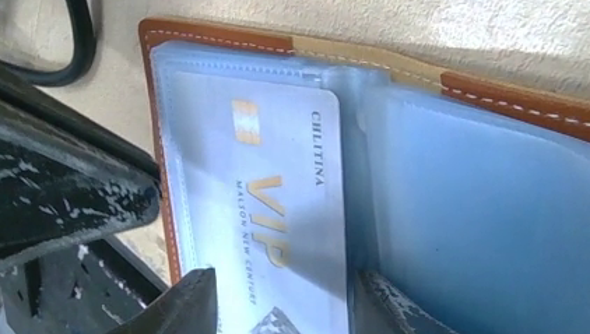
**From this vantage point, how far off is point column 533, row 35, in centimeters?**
10.4 centimeters

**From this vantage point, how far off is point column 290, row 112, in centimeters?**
13.5 centimeters

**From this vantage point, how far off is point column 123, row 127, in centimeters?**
20.8 centimeters

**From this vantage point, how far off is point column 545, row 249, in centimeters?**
10.6 centimeters

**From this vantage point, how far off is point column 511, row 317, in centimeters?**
11.5 centimeters

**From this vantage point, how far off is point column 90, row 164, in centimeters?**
13.4 centimeters

